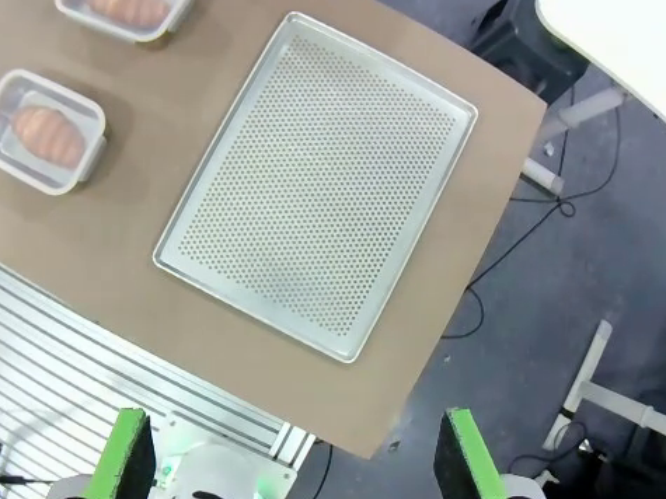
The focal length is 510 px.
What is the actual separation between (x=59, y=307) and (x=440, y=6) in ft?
5.139

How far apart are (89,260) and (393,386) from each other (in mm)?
460

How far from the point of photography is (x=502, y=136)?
71.7 centimetres

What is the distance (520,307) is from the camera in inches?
65.12

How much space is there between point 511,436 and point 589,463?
38.6cm

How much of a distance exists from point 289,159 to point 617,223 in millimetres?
1524

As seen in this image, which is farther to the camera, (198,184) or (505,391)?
(505,391)

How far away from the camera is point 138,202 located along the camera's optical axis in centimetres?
65.5

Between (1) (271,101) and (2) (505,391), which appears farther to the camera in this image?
(2) (505,391)

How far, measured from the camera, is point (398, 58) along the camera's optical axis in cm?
70.2

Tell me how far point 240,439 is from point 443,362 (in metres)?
0.976

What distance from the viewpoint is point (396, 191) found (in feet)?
2.275

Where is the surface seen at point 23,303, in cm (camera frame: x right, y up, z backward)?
(-53.2, -8.8, -75.7)

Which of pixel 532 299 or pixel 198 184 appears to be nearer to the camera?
pixel 198 184

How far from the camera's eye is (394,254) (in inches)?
27.13

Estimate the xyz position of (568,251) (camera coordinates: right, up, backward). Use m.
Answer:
(0.839, 0.001, -1.677)

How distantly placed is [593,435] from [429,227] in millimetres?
1491

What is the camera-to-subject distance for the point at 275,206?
26.56 inches

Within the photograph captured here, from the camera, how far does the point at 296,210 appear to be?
0.678 metres

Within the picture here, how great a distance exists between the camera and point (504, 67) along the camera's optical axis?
139.9 centimetres

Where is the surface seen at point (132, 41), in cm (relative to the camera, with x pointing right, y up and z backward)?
(-28.6, 30.9, -65.9)
